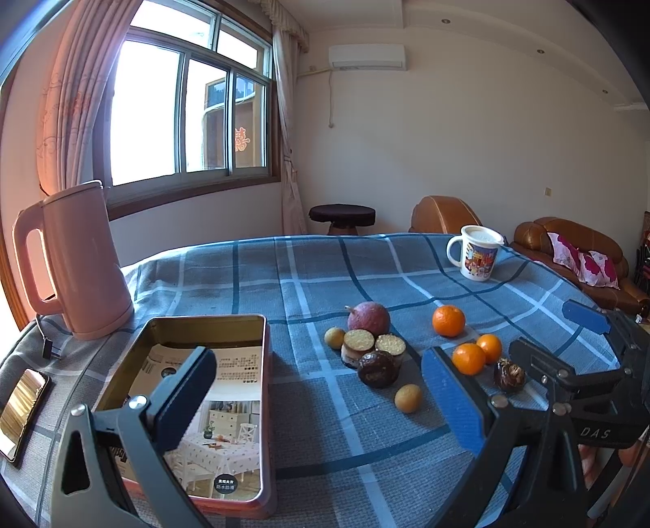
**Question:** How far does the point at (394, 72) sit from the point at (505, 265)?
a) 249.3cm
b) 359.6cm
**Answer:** a

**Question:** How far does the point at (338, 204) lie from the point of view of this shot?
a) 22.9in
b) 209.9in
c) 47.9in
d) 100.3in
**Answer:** d

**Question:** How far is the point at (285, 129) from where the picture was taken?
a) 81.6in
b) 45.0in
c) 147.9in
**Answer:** a

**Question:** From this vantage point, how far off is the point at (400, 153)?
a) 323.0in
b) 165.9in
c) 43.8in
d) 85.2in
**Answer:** d

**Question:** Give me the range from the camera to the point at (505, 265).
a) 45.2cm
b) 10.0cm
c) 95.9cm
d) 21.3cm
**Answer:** a

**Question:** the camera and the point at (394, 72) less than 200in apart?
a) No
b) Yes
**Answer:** b

